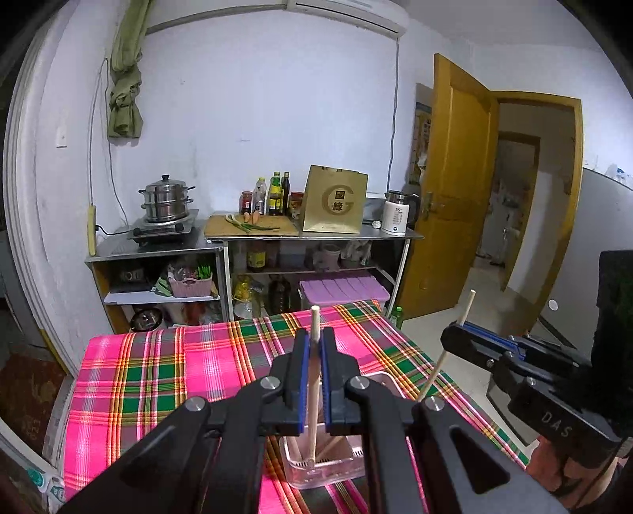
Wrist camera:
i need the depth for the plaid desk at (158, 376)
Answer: Approximately 36.7 cm.
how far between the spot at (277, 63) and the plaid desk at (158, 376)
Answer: Approximately 159.4 cm.
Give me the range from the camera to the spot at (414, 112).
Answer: Approximately 139.7 cm.
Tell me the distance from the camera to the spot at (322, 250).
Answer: Approximately 155.9 cm.
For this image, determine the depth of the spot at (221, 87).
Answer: Approximately 102.6 cm.
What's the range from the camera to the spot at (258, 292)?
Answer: Approximately 152.3 cm.
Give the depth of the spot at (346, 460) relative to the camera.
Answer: Approximately 20.0 cm.
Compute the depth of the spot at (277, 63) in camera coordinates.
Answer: Approximately 104.3 cm.
